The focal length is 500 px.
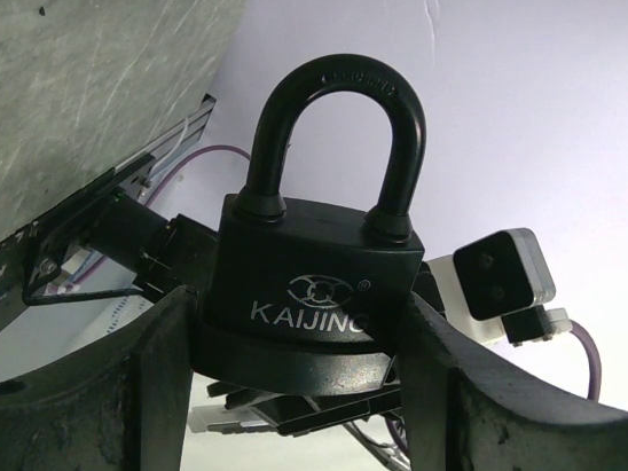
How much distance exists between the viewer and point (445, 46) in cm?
62.1

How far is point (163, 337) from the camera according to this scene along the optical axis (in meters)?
0.10

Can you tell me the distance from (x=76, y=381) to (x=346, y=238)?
6.6 centimetres

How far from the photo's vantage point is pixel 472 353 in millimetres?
93

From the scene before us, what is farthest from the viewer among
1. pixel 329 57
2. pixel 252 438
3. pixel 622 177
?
pixel 252 438

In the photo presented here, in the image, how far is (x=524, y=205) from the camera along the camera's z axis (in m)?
0.70

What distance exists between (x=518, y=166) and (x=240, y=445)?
112.6 cm

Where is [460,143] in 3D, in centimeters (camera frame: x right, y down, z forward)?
(20.0, -12.5, 67.5)

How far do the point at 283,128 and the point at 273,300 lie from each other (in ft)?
0.13

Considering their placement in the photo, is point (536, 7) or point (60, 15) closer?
point (60, 15)

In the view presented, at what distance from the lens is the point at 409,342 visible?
11.6 cm

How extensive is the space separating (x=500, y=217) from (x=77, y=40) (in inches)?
23.37

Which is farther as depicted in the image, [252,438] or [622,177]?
[252,438]

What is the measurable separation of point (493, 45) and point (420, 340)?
602mm

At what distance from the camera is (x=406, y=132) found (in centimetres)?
11.7

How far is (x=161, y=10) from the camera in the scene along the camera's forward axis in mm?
379

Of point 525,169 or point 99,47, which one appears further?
point 525,169

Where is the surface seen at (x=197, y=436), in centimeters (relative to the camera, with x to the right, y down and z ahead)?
(-33.7, 58.3, 143.4)

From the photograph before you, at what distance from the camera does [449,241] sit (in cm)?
74.8

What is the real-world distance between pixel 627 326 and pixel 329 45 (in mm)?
619

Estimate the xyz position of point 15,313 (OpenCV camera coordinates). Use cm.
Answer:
(-26.6, 7.0, 44.2)

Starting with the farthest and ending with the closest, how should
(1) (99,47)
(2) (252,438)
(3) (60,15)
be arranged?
(2) (252,438) > (1) (99,47) > (3) (60,15)

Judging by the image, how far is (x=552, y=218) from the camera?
27.56 inches
